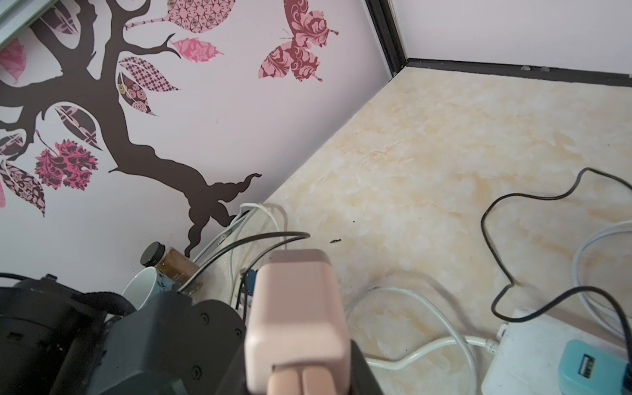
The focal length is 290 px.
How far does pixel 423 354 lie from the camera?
11.55 inches

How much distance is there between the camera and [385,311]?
1.108 feet

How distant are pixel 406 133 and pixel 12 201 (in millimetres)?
662

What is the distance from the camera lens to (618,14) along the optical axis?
0.362 meters

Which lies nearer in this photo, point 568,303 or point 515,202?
point 568,303

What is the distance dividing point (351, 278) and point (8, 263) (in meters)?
0.588

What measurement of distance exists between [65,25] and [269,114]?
0.345 metres

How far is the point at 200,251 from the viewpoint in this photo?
2.114 ft

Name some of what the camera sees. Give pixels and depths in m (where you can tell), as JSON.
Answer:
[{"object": "pink charger plug", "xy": [297, 309]}, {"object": "bottle", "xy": [174, 265], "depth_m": 0.488}, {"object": "cup", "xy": [141, 292]}]

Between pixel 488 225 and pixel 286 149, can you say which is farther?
pixel 286 149

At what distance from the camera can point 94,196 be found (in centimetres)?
50.0

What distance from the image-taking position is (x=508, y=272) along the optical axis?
0.304 metres

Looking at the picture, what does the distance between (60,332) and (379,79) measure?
0.702 metres

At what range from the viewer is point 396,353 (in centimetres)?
30.7

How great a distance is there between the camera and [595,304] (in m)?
0.258

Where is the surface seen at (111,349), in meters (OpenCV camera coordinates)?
(-0.107, 0.074, 0.146)

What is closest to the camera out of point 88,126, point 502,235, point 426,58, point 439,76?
point 502,235

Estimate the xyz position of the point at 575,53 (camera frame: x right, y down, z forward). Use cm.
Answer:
(35.6, -18.7, 41.9)
